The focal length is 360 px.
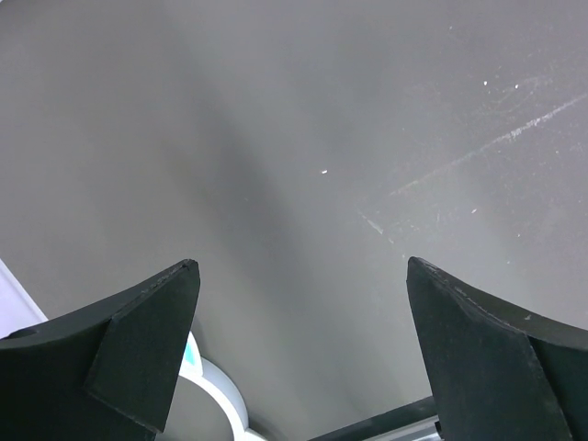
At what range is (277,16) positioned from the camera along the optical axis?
257 millimetres

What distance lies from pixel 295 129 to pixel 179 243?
14.3cm

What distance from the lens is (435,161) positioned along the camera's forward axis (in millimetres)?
271

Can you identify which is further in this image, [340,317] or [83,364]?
[340,317]

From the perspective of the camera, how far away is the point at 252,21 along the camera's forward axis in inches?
10.26

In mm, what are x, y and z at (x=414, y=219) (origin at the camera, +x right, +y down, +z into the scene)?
(92, -2, 285)

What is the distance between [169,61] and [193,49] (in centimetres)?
2.2

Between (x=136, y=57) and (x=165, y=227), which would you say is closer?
(x=136, y=57)

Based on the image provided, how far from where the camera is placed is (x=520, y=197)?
0.885ft

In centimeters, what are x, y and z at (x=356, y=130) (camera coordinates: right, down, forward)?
(4.3, -6.8, 27.2)

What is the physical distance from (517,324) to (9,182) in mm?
400

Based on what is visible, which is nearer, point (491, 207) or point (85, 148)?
point (491, 207)

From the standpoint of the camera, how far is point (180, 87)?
0.280m

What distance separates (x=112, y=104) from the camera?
11.44 inches

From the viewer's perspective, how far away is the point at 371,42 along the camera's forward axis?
254mm

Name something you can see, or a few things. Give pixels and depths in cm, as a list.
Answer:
- scratched grey table (303,138): 27.9 cm

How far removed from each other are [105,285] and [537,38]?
1.329 ft

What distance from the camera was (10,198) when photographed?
32.7 centimetres
